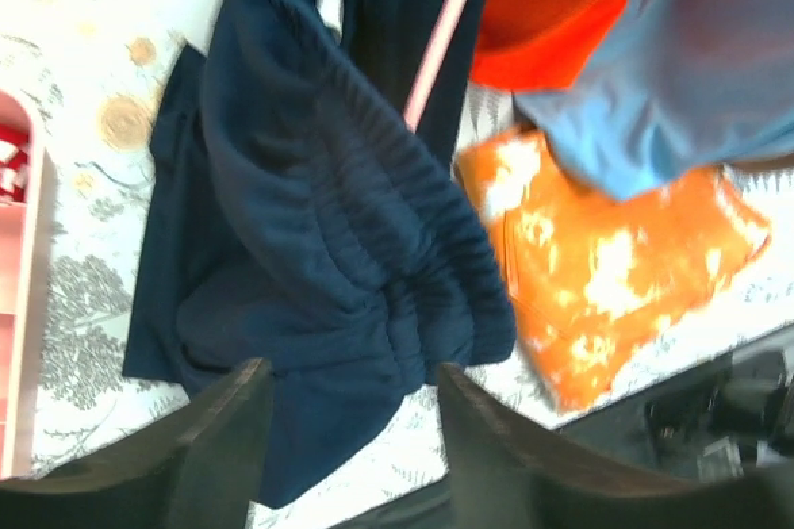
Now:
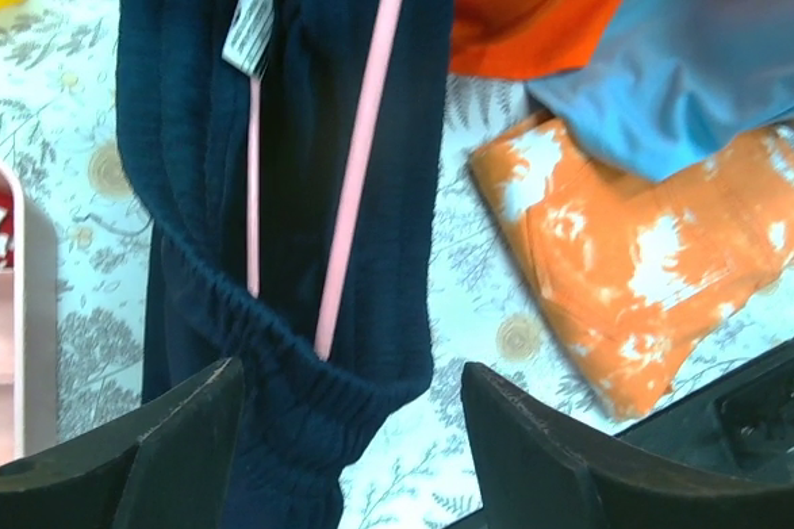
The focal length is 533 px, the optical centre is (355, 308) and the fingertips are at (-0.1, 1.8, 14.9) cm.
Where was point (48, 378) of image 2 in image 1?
[37, 317]
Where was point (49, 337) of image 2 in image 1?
[41, 277]
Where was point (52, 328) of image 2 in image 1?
[44, 268]
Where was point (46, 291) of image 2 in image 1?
[43, 231]
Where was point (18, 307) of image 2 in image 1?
[27, 245]
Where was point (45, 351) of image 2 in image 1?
[37, 290]
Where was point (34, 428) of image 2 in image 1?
[25, 366]
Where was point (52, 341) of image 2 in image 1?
[43, 281]
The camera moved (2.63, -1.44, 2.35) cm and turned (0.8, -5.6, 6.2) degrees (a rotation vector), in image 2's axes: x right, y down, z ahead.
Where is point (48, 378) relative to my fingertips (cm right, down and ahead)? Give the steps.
Same point in image 1: (37, 317)
Lens distortion: small
With the camera's turn undone = (37, 317) rotated by (-0.8, 5.6, -6.2) degrees = (107, 354)
Parallax in x = 107 - 48 = 59 px
Pixels from centre = 107 - 355 = -248 px
Depth = (focal length * move right - pixels from centre * move ahead) / parallax = (533 * 2.63 - (-248) * 2.35) / 59 = (1401.79 - (-582.8)) / 59 = 1984.59 / 59 = 33.6 cm
Right of the camera: about -19.7 cm
Down from the camera: about 4.5 cm
From the fingertips = (right, down, depth) - fingertips = (-19.7, 4.5, 33.6) - (-0.1, 1.8, 14.9) = (-19.6, 2.7, 18.7) cm
If I closed now, would that point be between the fingertips? no
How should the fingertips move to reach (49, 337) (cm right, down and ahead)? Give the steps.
Same point in image 1: (41, 277)
Lens distortion: small
With the camera's turn undone = (41, 277) rotated by (-0.8, 5.6, -6.2) degrees = (107, 315)
Parallax in x = 107 - 49 = 58 px
Pixels from centre = 107 - 355 = -248 px
Depth = (focal length * move right - pixels from centre * move ahead) / parallax = (533 * 2.63 - (-248) * 2.35) / 58 = (1401.79 - (-582.8)) / 58 = 1984.59 / 58 = 34.2 cm
Right of the camera: about -20.0 cm
Down from the camera: about 1.9 cm
From the fingertips = (right, down, depth) - fingertips = (-20.0, 1.9, 34.2) - (-0.1, 1.8, 14.9) = (-19.9, 0.1, 19.3) cm
If I closed now, would that point be between the fingertips? no
